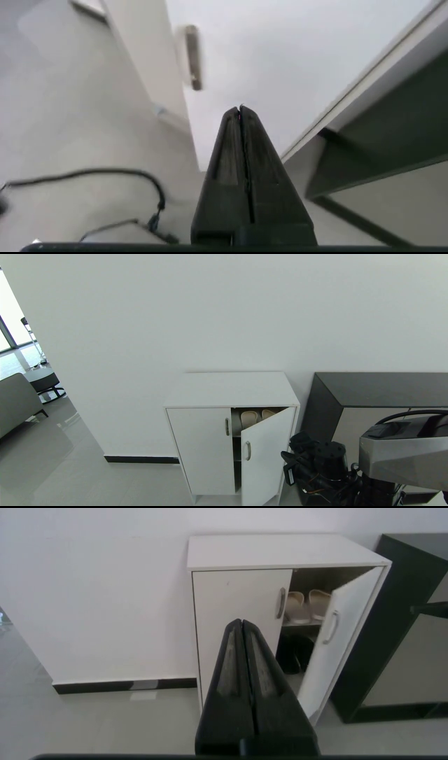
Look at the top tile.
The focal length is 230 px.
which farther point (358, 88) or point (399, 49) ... point (358, 88)
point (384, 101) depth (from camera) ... 30 inches
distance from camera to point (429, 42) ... 23 inches
